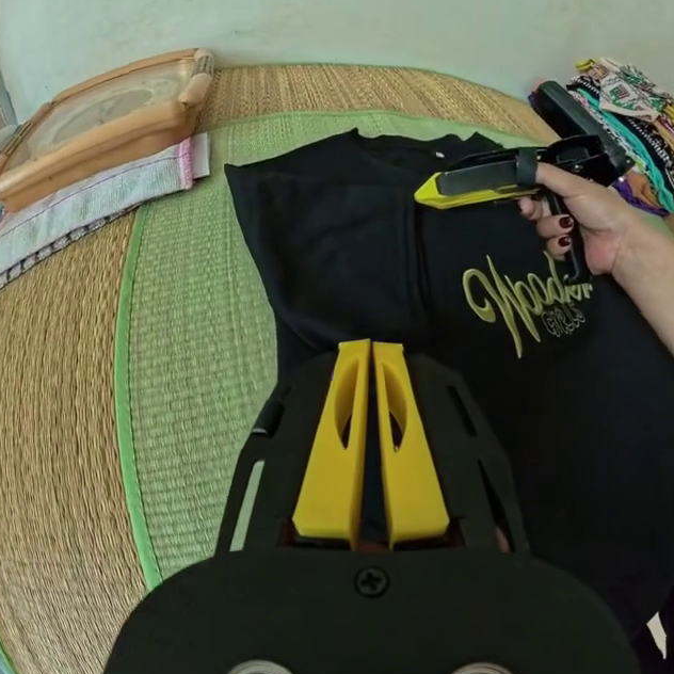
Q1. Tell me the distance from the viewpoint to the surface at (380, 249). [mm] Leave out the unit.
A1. 359

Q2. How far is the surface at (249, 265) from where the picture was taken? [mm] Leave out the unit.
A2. 345

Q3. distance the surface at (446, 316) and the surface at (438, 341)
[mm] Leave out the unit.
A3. 37

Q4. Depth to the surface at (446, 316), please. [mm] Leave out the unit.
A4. 330

